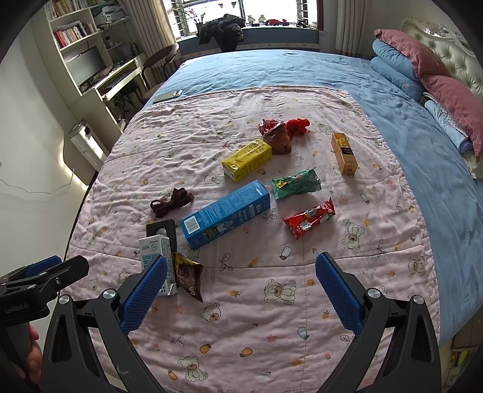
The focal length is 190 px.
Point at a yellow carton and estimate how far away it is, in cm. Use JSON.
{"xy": [257, 152], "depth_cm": 42.6}
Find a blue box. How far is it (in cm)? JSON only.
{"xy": [217, 219], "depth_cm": 33.1}
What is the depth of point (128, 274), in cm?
33.6
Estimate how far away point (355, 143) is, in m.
0.441
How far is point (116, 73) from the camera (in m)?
1.037
